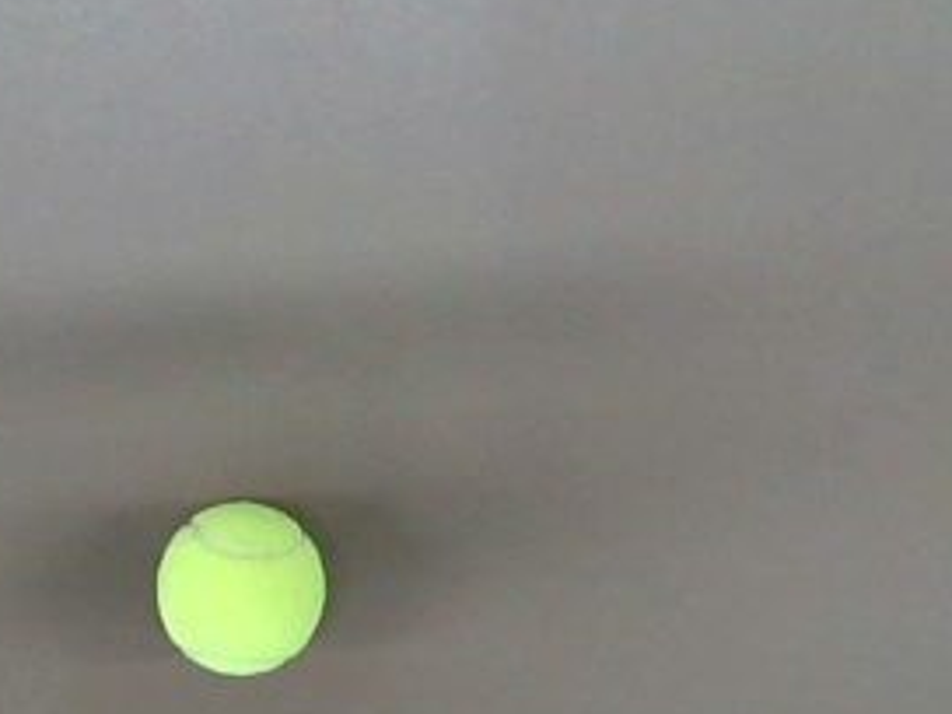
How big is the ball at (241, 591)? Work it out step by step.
Real size ≈ 6.3 cm
Edge pixels: (241, 502), (241, 677)
Size in pixels = 677 − 502 = 175 px
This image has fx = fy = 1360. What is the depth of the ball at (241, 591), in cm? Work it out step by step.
Depth = focal length × real size ÷ size in pixels = 1360 × 6.3 ÷ 175 = 49.0 cm
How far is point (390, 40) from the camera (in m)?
0.50
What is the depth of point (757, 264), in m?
0.52
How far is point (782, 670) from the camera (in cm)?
55.5
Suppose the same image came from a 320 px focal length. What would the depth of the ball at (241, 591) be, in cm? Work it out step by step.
Depth = focal length × real size ÷ size in pixels = 320 × 6.3 ÷ 175 = 11.5 cm
